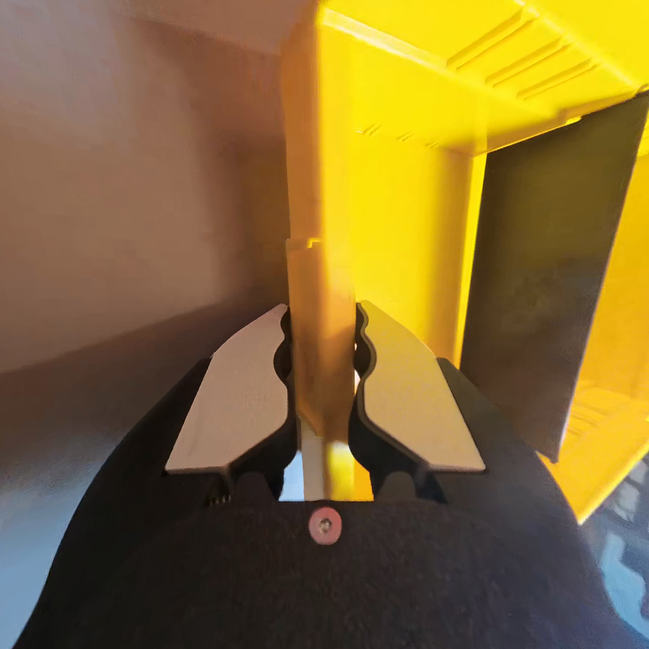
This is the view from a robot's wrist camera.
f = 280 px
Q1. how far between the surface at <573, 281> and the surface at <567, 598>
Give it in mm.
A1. roughly 161 mm

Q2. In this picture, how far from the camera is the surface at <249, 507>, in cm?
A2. The surface at <249, 507> sits about 5.2 cm away.

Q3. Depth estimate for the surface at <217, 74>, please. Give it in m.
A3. Roughly 0.119 m.

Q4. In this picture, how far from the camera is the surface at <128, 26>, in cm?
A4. Somewhere near 10.3 cm.

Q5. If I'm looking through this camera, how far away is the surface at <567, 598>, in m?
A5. Close to 0.043 m.

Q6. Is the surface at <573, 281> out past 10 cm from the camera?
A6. Yep

